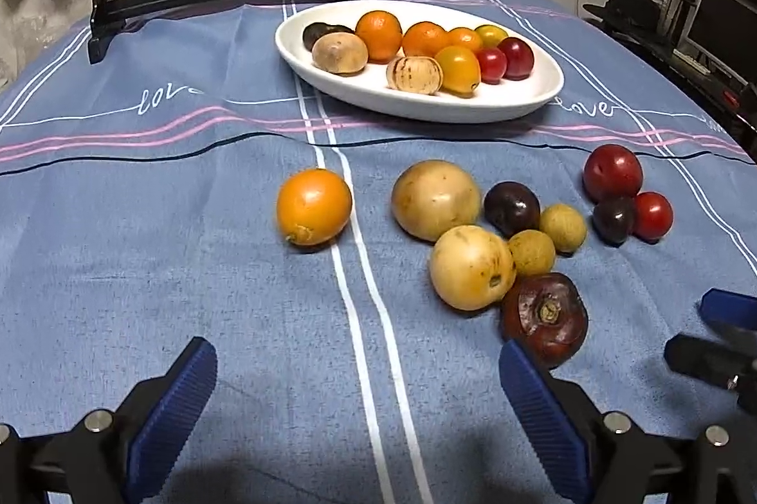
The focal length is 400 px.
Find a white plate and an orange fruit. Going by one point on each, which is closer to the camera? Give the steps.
White plate: pixel (547, 72), depth ≈ 31.3 cm
Orange fruit: pixel (315, 200), depth ≈ 17.9 cm
Compare the depths: 17.9 < 31.3
Closer: orange fruit
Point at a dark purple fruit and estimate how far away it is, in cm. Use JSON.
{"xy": [615, 215], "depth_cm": 19.6}
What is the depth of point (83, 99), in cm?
29.1
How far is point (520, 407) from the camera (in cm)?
9.3
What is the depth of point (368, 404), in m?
0.142
